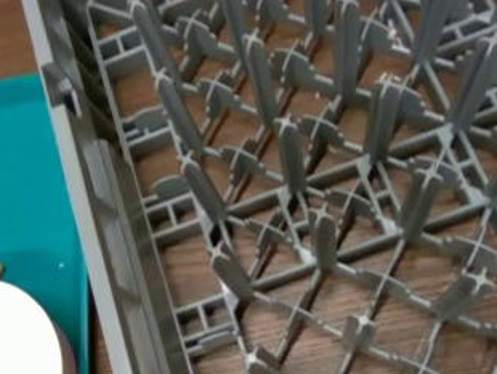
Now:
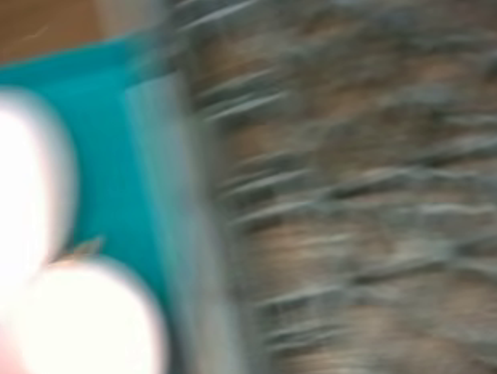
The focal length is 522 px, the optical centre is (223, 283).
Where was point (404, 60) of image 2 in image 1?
[291, 98]
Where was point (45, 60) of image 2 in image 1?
out of view
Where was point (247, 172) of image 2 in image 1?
[154, 194]
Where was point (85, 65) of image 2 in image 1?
[1, 95]
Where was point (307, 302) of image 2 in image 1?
[209, 311]
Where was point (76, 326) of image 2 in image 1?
out of view
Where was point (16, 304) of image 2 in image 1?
out of view
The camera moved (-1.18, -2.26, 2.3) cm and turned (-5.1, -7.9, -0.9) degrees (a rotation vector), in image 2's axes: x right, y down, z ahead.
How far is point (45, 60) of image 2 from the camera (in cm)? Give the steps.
Match in image 1: out of view, so can't triangulate
Depth ≈ 38.3 cm
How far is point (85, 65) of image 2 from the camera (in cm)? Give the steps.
Match in image 1: (1, 95)
Lens distortion: small
With the camera's turn undone = (1, 95) rotated by (5.1, 7.9, 0.9) degrees = (79, 48)
Parallax in y = 48 − 65 = -17 px
Pixels from centre = 48 − 283 = -235 px
Depth = (focal length × move down − pixels from centre × move ahead) ÷ parallax = (522 × (-2.26) − (-235) × 2.3) ÷ (-17) = (-1179.72 − (-540.5)) ÷ (-17) = -639.22 ÷ (-17) = 37.6 cm
